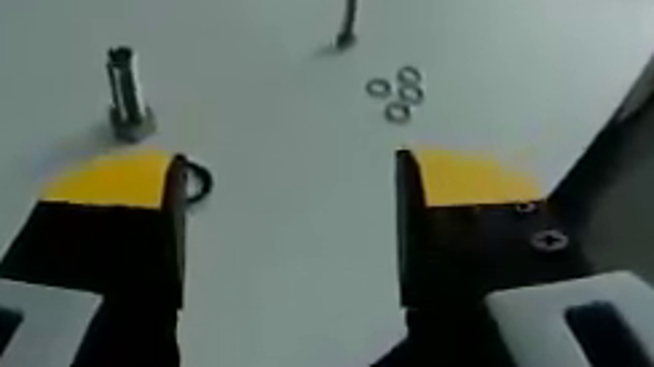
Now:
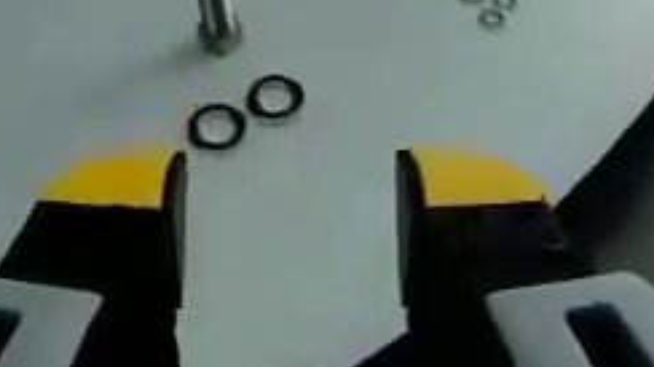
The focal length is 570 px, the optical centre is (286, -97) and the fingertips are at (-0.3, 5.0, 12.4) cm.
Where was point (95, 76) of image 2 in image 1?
[9, 155]
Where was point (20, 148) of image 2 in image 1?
out of view
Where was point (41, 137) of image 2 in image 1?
out of view
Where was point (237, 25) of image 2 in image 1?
[148, 113]
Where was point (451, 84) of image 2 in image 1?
[355, 173]
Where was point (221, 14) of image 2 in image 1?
[132, 102]
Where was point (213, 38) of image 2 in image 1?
[124, 125]
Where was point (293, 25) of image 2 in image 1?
[204, 115]
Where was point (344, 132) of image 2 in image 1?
[256, 216]
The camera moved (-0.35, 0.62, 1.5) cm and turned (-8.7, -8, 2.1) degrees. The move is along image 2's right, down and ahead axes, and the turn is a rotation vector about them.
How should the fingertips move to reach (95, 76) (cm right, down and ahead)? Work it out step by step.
Same point in image 1: (9, 155)
Lens distortion: too large to triangulate
Depth by eye ≈ 35.0 cm
Right of the camera ≈ -12.7 cm
Down from the camera ≈ 11.5 cm
Offset = (right, down, depth) − fingertips = (-12.7, 11.5, 35.0) − (-0.3, 5.0, 12.4) = (-12.4, 6.5, 22.6) cm
Would the fingertips close on that exact spot? no
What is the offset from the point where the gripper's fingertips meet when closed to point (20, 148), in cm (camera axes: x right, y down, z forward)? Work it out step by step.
Same point in image 1: out of view, so can't triangulate
Depth by eye ≈ 30.3 cm
Right of the camera ≈ -16.6 cm
Down from the camera ≈ 15.3 cm
Offset = (right, down, depth) − fingertips = (-16.6, 15.3, 30.3) − (-0.3, 5.0, 12.4) = (-16.3, 10.3, 17.9) cm
Would the fingertips close on that exact spot? no
